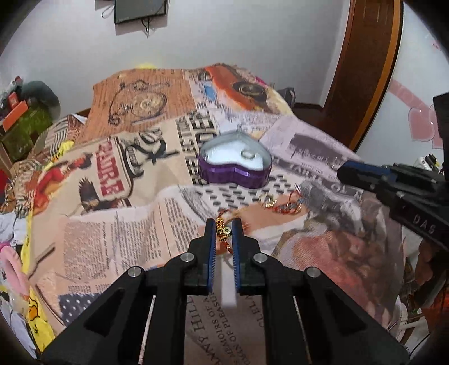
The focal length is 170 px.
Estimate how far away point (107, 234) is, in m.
0.16
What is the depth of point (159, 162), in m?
0.25
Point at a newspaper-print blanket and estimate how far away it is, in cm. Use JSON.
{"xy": [118, 222], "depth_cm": 18.0}
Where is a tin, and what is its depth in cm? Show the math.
Pixel: (233, 164)
Edge pixels: (198, 153), (272, 163)
Span in pixels = √((272 − 198)² + (163 − 153)²) = 75 px
True span ≈ 10.0 cm
Depth = focal length × true span ÷ span in pixels = 170 × 10.0 ÷ 75 = 22.7 cm
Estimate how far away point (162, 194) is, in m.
0.20
